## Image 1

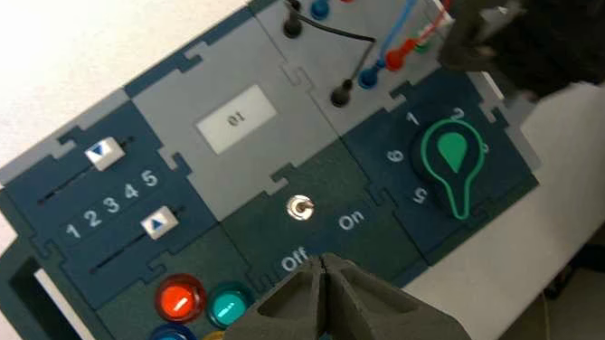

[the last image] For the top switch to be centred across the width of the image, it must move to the right.
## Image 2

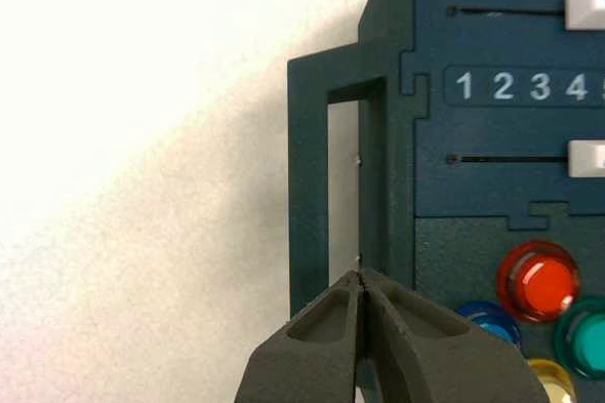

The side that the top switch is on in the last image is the right.
